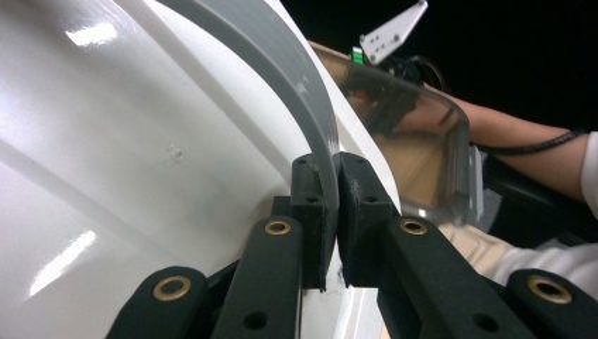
Query: Estimate how far from the lens the spot at (549, 165) is.
Result: 40.7 cm
Query: Estimate how far from the lens the spot at (402, 65) is.
Result: 35.7 cm
Query: Estimate how far from the lens the spot at (574, 211) is.
Result: 41.8 cm
Query: Estimate how far from the lens the spot at (446, 256) is.
Result: 6.3 cm
